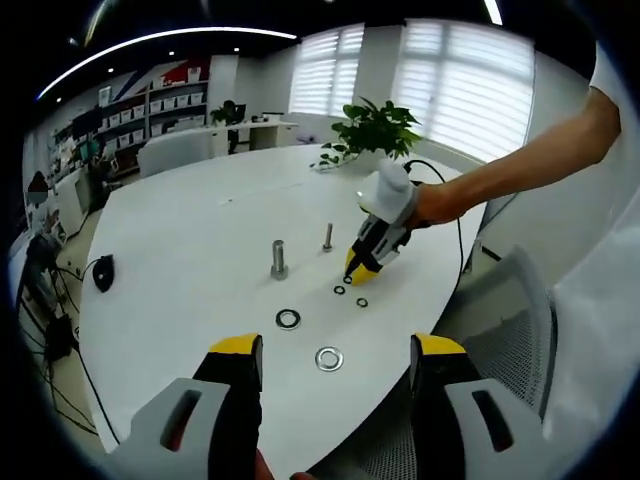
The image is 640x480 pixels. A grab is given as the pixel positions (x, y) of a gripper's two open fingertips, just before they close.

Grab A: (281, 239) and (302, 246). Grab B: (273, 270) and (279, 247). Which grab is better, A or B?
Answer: B

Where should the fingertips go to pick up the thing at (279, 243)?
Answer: [[267, 255], [290, 262]]

